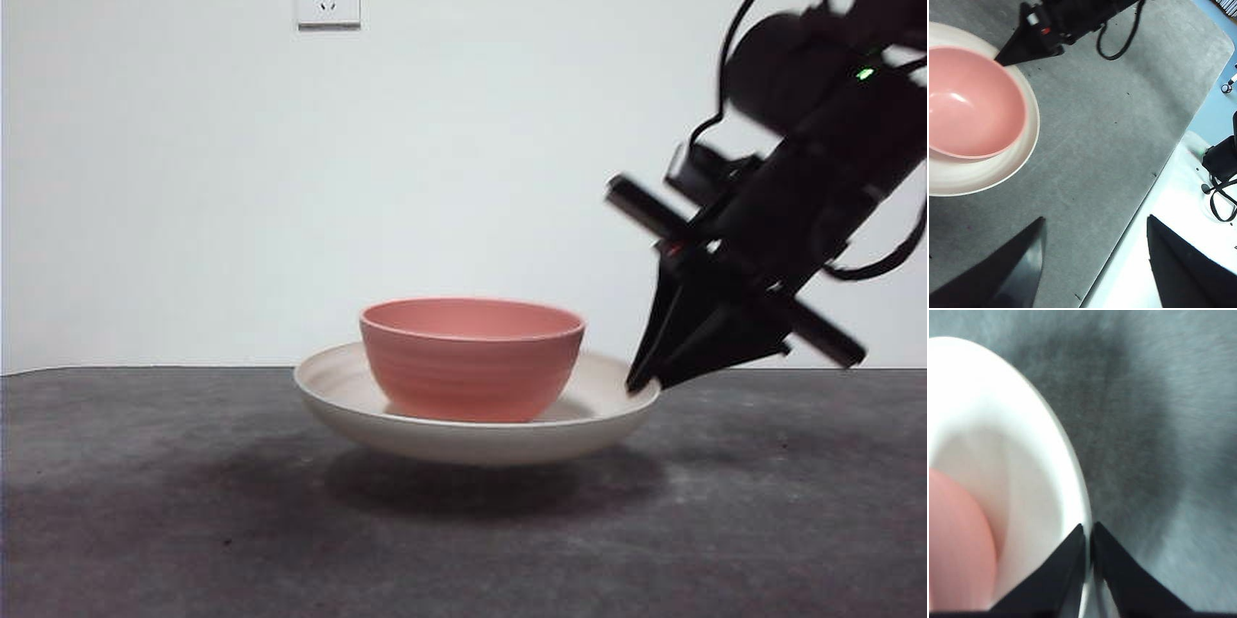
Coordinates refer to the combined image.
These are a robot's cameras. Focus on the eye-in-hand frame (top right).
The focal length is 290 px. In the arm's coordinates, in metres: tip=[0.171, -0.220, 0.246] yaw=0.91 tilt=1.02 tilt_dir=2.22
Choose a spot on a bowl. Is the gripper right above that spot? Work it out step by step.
Bowl: at (955, 103)
Going straight down, the gripper lands at: (1011, 303)
Gap right in the picture: about -0.104 m
Gap up in the picture: about 0.198 m
Picture right, in the arm's axes = (cos(yaw), sin(yaw)) = (cos(0.91), sin(0.91)) = (0.614, 0.790)
Picture up, in the arm's axes = (-sin(yaw), cos(yaw)) = (-0.790, 0.614)
Move = gap right * picture right + gap up * picture up = -0.104 * (0.614, 0.790) + 0.198 * (-0.790, 0.614) = (-0.220, 0.039) m
Goal = tip + move = (0.171, -0.220) + (-0.220, 0.039) = (-0.049, -0.181) m
Length of the move = sqrt((-0.220)^2 + 0.039^2) = 0.223 m
Lined up (within 0.02 m)? 0.223 >= 0.02, so no
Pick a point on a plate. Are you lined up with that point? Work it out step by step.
Plate: at (965, 183)
Going straight down, the gripper lands at: (1011, 303)
Gap right in the picture: about -0.069 m
Gap up in the picture: about 0.101 m
Picture right, in the arm's axes = (cos(yaw), sin(yaw)) = (cos(0.91), sin(0.91)) = (0.614, 0.790)
Picture up, in the arm's axes = (-sin(yaw), cos(yaw)) = (-0.790, 0.614)
Move = gap right * picture right + gap up * picture up = -0.069 * (0.614, 0.790) + 0.101 * (-0.790, 0.614) = (-0.122, 0.008) m
Goal = tip + move = (0.171, -0.220) + (-0.122, 0.008) = (0.049, -0.212) m
Length of the move = sqrt((-0.122)^2 + 0.008^2) = 0.122 m
Lined up (within 0.02 m)? 0.122 >= 0.02, so no
